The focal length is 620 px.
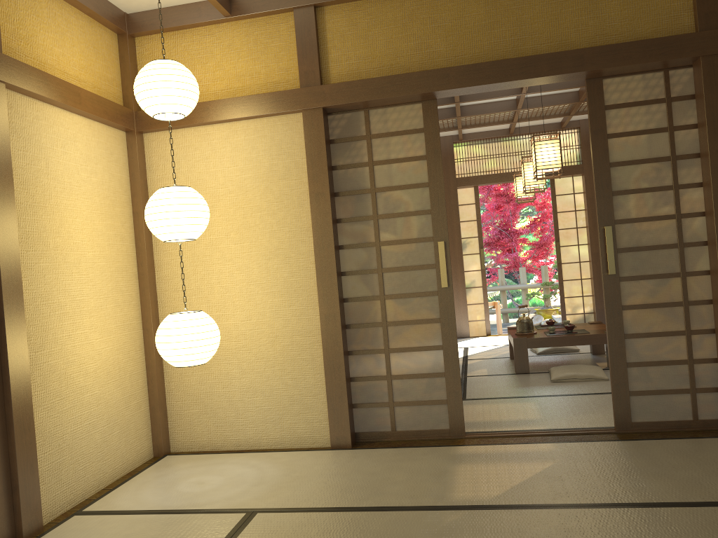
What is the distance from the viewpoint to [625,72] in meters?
3.83

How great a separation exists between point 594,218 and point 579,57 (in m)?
5.48

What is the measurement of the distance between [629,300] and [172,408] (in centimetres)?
312

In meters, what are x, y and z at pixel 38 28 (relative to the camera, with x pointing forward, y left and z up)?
(3.45, 1.77, 1.33)

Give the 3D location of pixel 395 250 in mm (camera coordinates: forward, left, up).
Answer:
(4155, -246, 124)

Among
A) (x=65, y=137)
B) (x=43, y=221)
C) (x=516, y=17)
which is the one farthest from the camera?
(x=516, y=17)

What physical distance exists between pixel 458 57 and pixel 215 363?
258 centimetres

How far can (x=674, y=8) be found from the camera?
3.70 m

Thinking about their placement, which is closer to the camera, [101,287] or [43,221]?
[43,221]

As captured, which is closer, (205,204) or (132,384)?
(205,204)

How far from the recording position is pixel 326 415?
163 inches

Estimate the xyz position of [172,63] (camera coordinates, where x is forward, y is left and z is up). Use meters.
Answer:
(3.46, 1.04, 1.15)

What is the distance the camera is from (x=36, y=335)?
3.22m

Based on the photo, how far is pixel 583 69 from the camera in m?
3.73

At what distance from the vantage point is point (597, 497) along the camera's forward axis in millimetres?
2888

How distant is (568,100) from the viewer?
7.39 m

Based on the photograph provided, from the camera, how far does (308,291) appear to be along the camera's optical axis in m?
4.13

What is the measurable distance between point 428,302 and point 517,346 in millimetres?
2261

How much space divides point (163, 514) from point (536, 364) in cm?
437

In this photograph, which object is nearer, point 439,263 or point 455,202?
point 439,263

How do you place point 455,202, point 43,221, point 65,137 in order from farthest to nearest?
point 455,202 → point 65,137 → point 43,221

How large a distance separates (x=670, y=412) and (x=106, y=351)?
3508mm

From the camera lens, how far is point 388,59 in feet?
13.2
